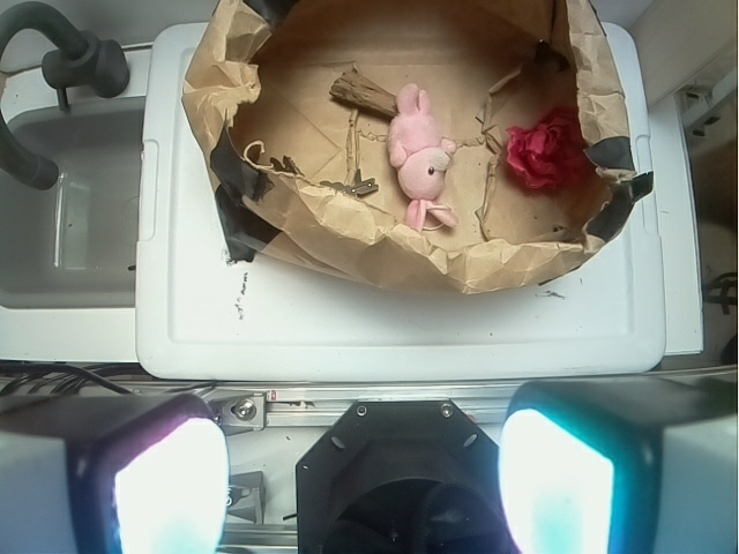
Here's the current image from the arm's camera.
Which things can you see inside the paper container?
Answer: A pink plush toy, a red flower, pieces of wood or twig, and a small dark metallic-looking item
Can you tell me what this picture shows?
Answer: A robot's gripper is held over a white surface beside a sink, where an open brown paper bag holds a pink stuffed toy, a red fabric-like flower and bits of wood.
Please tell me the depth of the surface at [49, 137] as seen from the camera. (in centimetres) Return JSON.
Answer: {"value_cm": 33.3}
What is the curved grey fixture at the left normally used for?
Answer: Running water into a sink
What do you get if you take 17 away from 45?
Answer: 28
